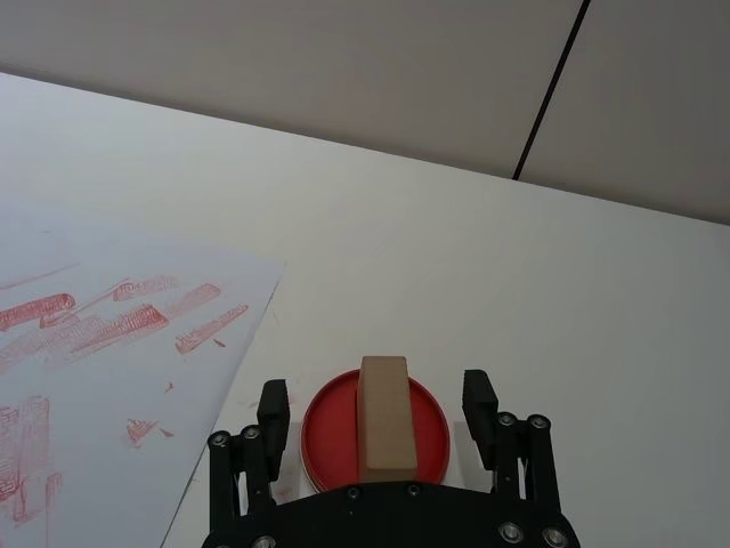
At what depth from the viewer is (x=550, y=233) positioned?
306 millimetres

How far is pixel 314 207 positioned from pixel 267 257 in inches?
2.10

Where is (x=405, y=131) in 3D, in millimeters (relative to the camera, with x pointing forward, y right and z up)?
(344, 32, 109)

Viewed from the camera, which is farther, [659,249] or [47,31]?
[47,31]

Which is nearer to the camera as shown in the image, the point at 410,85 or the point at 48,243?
the point at 48,243

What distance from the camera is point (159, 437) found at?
0.194 meters

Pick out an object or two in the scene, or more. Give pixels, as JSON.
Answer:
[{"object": "tan wooden stamp", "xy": [384, 417]}]

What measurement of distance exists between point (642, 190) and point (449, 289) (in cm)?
18.2

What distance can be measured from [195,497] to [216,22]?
0.304 m

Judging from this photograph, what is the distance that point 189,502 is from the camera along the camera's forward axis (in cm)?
17.9

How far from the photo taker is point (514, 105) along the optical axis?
12.18 inches

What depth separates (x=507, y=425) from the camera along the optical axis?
15.1 cm

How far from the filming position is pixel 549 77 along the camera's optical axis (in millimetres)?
291

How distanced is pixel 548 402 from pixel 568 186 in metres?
0.189

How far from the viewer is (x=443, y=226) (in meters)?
0.301

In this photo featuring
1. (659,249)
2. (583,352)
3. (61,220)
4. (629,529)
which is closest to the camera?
(629,529)

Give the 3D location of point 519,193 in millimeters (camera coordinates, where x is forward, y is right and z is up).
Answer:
(330, 115, 59)

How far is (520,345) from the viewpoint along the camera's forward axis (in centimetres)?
24.8
